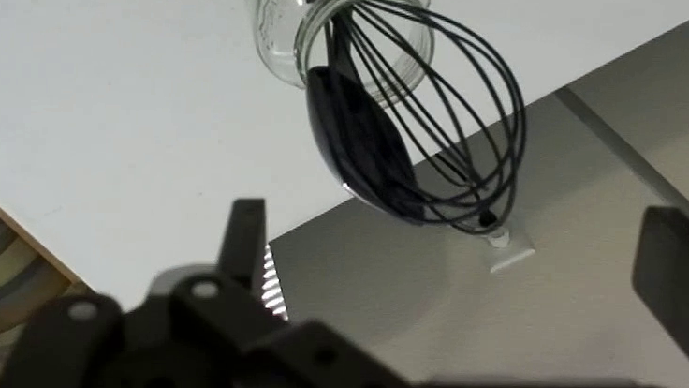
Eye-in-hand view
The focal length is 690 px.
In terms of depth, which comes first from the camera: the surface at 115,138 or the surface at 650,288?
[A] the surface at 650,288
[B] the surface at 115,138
A
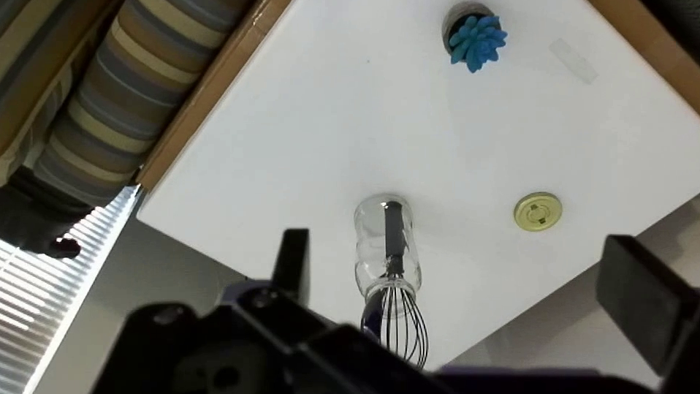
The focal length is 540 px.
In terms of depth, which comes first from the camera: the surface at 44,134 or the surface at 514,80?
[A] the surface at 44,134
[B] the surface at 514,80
B
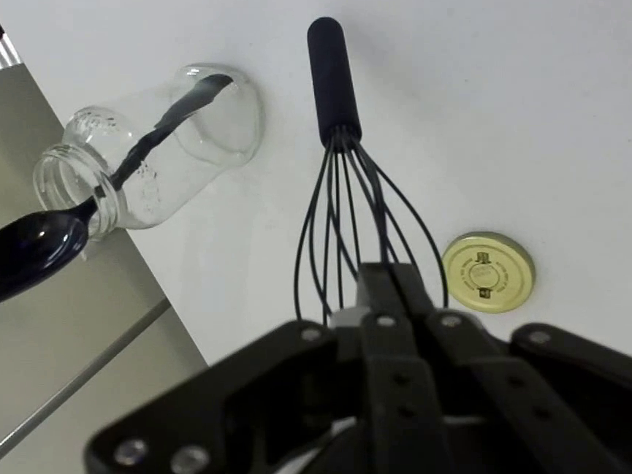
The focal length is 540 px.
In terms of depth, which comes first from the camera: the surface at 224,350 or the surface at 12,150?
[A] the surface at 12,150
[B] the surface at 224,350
B
